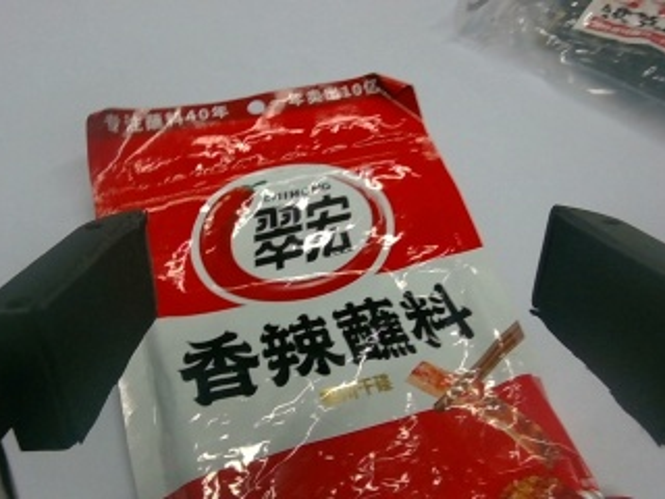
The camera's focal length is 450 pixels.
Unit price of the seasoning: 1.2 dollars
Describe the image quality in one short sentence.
The image is slightly soft and grainy, with bright glare on the shiny plastic.
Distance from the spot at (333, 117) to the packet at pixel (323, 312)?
roughly 3.9 in
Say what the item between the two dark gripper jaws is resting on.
a plain pale surface
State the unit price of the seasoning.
1.2 dollars
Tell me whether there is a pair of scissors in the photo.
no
